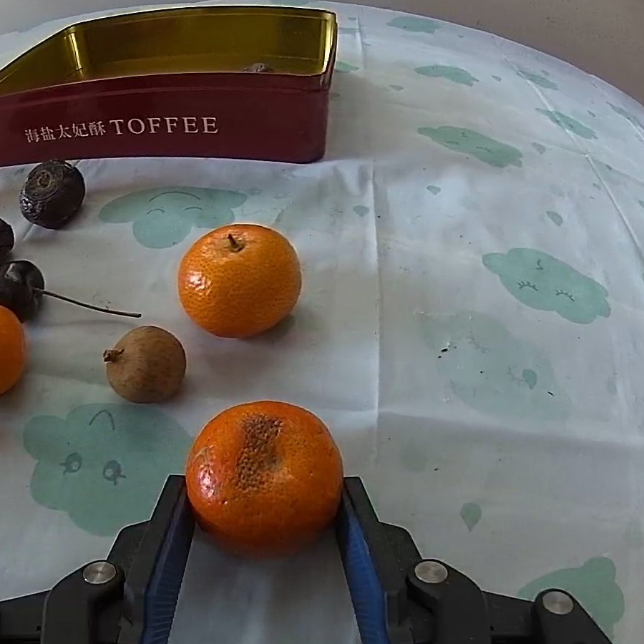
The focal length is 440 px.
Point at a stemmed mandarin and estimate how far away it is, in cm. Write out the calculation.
Location: (239, 280)
Edge pixels: (177, 281), (301, 281)
Apparent size = 301 - 177 = 124 px
Actual size: about 4.1 cm
Depth = focal length * actual size / apparent size = 440 * 4.1 / 124 = 14.5 cm
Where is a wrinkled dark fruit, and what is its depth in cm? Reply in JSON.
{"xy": [53, 192], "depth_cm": 18.1}
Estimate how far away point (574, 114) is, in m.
0.292
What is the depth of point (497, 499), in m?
0.126
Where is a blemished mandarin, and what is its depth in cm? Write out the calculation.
Location: (264, 474)
Edge pixels: (185, 476), (343, 476)
Apparent size = 343 - 185 = 158 px
Actual size: about 3.9 cm
Depth = focal length * actual size / apparent size = 440 * 3.9 / 158 = 10.9 cm
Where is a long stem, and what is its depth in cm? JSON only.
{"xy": [16, 290], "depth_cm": 14.9}
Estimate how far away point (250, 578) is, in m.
0.117
